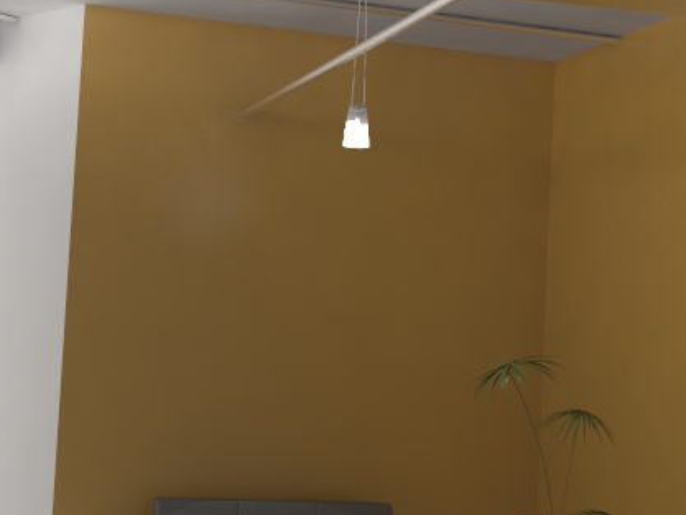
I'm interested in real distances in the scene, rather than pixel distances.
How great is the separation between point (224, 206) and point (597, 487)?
3640 millimetres

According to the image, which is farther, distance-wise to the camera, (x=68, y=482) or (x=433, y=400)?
(x=433, y=400)

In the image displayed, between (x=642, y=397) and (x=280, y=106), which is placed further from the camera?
(x=280, y=106)

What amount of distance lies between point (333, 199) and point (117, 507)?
2976 millimetres

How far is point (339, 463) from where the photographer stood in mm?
11720

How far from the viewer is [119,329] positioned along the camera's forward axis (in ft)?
36.7

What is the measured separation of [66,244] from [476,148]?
3.52 metres

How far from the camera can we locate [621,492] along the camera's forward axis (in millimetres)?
10995

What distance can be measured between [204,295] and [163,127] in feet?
4.44

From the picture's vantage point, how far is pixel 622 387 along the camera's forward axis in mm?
11086

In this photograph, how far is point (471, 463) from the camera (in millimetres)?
12093

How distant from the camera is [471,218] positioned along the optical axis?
1221 centimetres

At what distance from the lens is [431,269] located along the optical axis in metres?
12.1

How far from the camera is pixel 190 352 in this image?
37.3ft

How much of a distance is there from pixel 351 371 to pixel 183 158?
7.14 ft

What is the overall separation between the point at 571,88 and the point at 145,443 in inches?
180

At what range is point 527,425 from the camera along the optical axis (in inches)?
483

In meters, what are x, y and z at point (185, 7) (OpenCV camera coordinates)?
(-1.22, -1.92, 11.20)

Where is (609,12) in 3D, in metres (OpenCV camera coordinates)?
(1.95, -1.80, 10.76)

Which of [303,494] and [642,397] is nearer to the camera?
[642,397]

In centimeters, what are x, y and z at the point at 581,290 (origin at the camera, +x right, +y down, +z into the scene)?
(192, 27, 1180)
